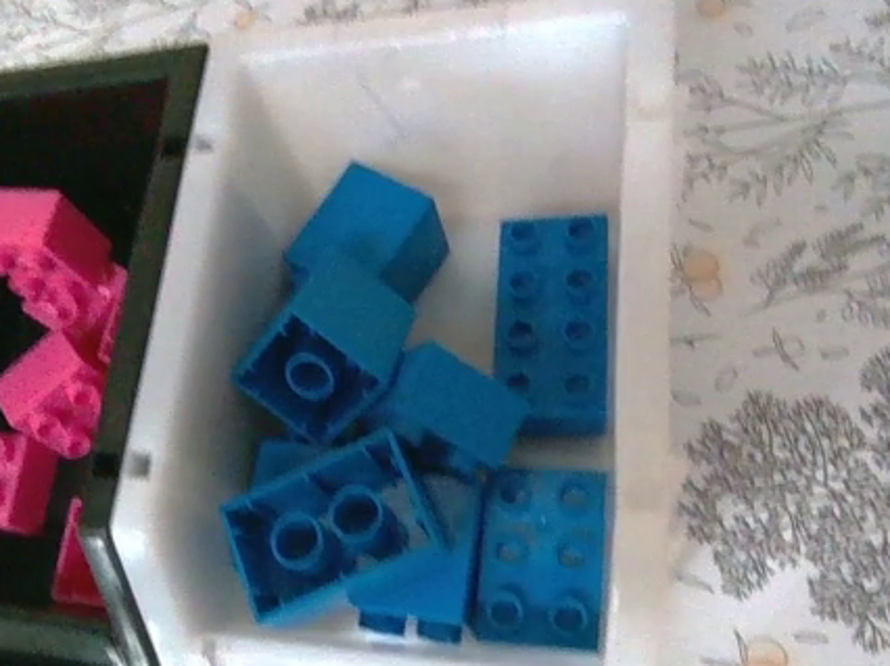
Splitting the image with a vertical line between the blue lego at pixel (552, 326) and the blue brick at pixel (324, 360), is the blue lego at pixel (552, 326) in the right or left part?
right
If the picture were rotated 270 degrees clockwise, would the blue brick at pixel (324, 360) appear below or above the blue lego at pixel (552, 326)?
below
